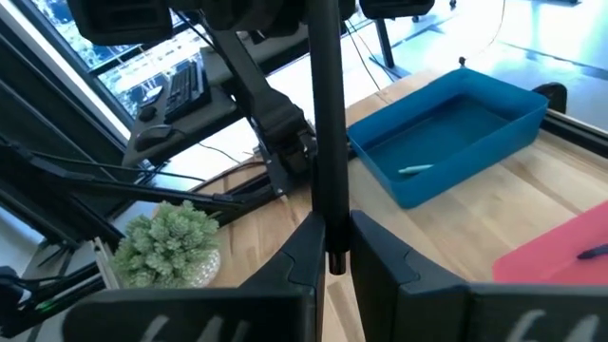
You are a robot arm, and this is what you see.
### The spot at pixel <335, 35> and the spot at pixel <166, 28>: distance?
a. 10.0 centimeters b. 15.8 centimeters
a

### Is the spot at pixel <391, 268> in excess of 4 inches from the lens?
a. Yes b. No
b

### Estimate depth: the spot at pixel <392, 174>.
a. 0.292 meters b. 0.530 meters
b

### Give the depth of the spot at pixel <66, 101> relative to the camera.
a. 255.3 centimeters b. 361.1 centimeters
a

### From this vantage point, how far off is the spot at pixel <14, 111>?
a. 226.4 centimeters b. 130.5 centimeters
a

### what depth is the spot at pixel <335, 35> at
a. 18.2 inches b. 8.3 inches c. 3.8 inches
c

